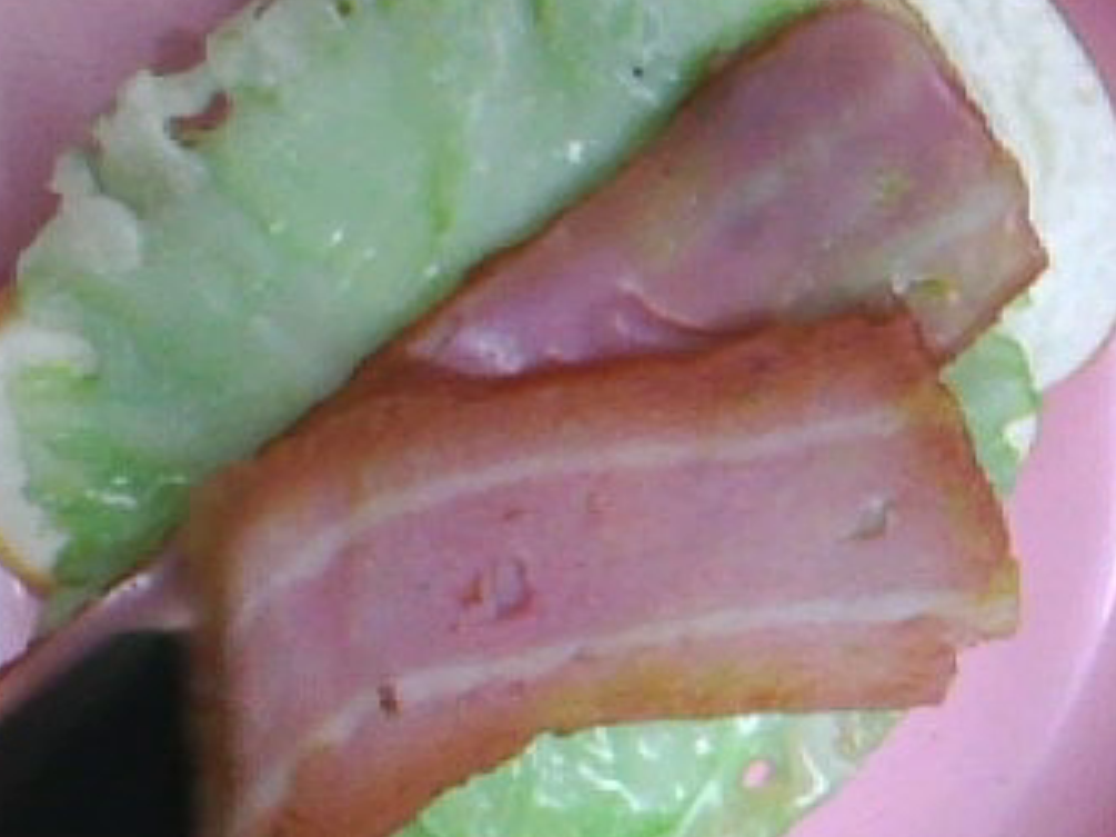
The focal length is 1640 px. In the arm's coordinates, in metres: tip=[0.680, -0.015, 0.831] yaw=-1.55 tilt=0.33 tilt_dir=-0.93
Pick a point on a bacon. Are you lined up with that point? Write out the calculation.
Bacon: pixel (464, 565)
Where the gripper would land: (498, 494)
Error right in the picture ≈ -0.004 m
Error up in the picture ≈ -0.007 m
Picture right, in the arm's axes = (cos(yaw), sin(yaw)) = (cos(-1.55), sin(-1.55)) = (0.021, -1.000)
Picture up, in the arm's axes = (-sin(yaw), cos(yaw)) = (1.000, 0.021)
Move = error right · picture right + error up · picture up = -0.004 · (0.021, -1.000) + (-0.007) · (1.000, 0.021) = (-0.007, 0.004) m
Goal = tip + move = (0.680, -0.015) + (-0.007, 0.004) = (0.673, -0.011) m
Distance to move = √((-0.007)² + 0.004²) = 0.008 m
Lined up (within 0.02 m)? 0.008 < 0.02, so yes
